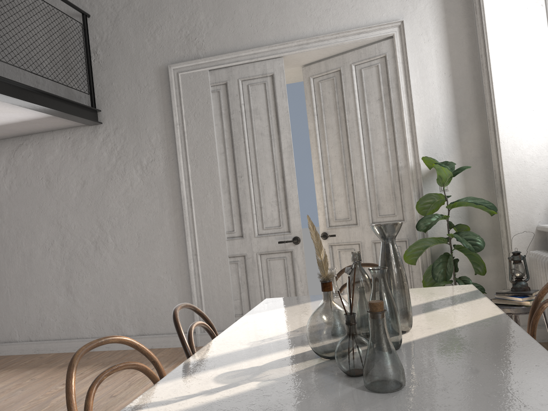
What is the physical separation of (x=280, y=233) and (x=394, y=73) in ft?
6.18

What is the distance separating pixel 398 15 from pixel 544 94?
1.48m

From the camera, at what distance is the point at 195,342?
490cm

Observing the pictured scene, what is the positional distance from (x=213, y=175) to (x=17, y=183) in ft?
7.76

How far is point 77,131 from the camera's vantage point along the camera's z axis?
17.1 ft

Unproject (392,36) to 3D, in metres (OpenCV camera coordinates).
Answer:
(1.12, -1.64, 4.51)

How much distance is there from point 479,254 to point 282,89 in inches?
95.7

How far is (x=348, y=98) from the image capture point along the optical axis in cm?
477

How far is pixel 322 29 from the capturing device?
4607 mm

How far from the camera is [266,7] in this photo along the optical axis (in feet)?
15.5

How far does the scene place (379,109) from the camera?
181 inches

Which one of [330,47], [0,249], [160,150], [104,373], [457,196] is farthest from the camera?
[0,249]

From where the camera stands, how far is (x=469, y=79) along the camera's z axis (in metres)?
4.31

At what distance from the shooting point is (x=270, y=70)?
15.6 ft

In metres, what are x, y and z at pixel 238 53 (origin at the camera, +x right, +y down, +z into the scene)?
(-0.36, -1.57, 4.77)

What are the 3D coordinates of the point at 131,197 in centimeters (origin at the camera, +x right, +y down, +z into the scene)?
(-153, -13, 508)

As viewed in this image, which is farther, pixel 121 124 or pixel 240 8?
pixel 121 124

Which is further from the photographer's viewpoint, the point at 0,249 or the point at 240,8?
the point at 0,249

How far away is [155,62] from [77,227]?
6.53ft

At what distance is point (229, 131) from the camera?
16.0 ft

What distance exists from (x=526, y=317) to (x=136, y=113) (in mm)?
4189

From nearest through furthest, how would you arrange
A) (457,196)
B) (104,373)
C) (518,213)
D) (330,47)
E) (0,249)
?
(104,373), (518,213), (457,196), (330,47), (0,249)

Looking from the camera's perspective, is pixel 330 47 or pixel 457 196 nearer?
pixel 457 196
